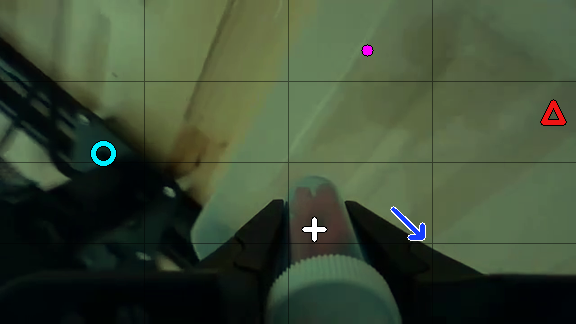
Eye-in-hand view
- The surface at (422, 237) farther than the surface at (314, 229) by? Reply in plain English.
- Close to 0.131 meters.
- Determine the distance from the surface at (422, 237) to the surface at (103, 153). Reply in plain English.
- approx 0.283 meters
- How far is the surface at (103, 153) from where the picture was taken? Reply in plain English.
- Roughly 0.271 meters.
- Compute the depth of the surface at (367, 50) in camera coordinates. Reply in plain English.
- 0.174 meters, roughly.
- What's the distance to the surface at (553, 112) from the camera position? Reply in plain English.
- The camera is 0.151 meters from the surface at (553, 112).
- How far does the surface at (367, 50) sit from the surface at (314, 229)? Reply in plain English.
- Estimated: 0.137 meters.
